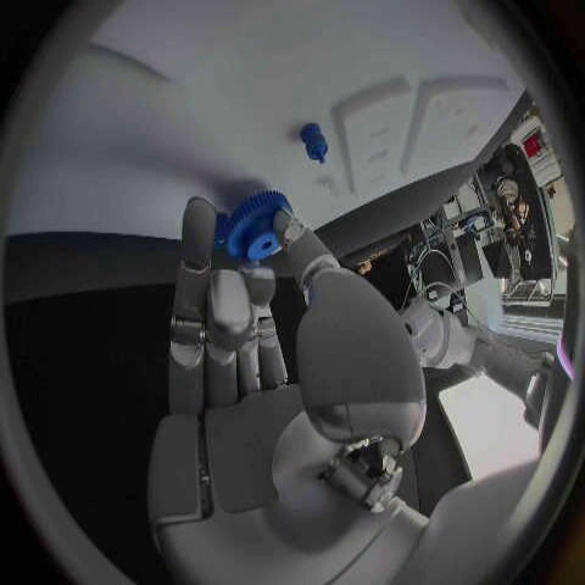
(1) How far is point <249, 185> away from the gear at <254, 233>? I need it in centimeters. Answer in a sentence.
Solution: From point <249, 185> to the gear at <254, 233> it is 3 cm.
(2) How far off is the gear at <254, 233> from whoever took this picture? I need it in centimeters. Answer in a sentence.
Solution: The z-distance from the camera to the gear at <254, 233> is 12 cm.
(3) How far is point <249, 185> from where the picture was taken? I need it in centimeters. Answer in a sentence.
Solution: From where the picture was taken, point <249, 185> is about 12 cm away.
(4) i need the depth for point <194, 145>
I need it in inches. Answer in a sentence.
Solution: The camera sees point <194, 145> at a depth of 3 in.
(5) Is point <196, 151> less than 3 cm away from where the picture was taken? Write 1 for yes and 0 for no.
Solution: 0
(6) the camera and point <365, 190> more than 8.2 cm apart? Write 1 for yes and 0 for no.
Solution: 1
